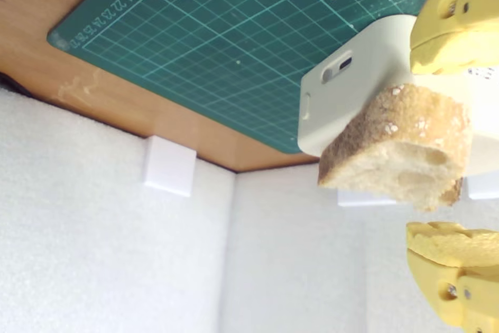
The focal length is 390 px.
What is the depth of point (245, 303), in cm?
54.3
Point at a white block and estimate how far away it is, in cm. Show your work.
Position in the image: (171, 157)
Opposite edges: (163, 189), (175, 142)
Size in pixels = √((175 − 163)² + (189 − 142)²) = 49 px
Actual size ≈ 6.7 cm
Distance = focal length × actual size ÷ size in pixels = 390 × 6.7 ÷ 49 = 53.3 cm
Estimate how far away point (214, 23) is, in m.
0.28
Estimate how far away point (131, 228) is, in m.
0.49
